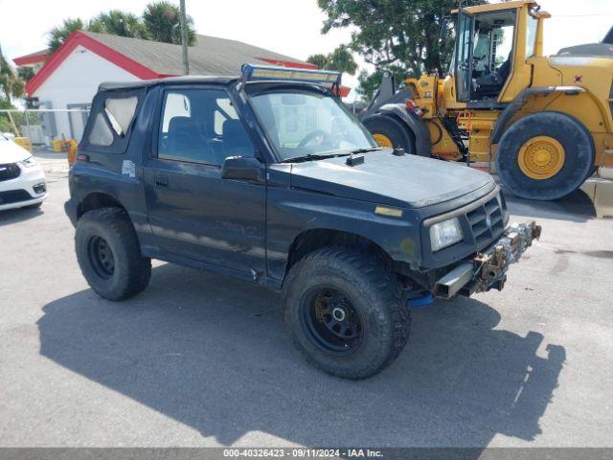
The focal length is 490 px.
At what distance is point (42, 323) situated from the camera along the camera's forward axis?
4.29 metres

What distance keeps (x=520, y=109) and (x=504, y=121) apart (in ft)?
1.37

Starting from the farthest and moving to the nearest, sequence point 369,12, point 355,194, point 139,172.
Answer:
point 369,12 → point 139,172 → point 355,194

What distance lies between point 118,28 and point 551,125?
84.6 feet

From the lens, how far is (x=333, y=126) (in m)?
4.18

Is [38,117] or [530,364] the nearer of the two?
[530,364]

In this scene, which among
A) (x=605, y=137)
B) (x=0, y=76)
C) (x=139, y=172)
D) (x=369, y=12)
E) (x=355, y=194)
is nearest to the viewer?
(x=355, y=194)

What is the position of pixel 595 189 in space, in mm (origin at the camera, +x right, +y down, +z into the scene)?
(5595, -789, 9477)

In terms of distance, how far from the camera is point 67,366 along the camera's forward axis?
140 inches

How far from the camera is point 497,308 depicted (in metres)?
4.40

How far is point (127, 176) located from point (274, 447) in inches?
104

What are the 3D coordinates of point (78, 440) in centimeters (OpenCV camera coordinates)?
(-130, 120, 278)

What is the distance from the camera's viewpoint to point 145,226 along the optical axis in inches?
168

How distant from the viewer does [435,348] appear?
374 centimetres

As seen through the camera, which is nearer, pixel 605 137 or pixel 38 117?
pixel 605 137

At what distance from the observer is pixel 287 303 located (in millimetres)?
3445

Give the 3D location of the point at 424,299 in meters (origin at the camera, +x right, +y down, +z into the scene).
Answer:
(0.81, 0.47, 3.34)

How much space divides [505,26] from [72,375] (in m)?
9.23

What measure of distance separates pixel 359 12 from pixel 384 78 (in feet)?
36.0

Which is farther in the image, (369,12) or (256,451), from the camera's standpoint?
(369,12)

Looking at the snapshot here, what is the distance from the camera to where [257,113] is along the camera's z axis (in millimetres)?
3553

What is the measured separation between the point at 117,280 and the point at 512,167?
6.93 metres

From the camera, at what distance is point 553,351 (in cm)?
364
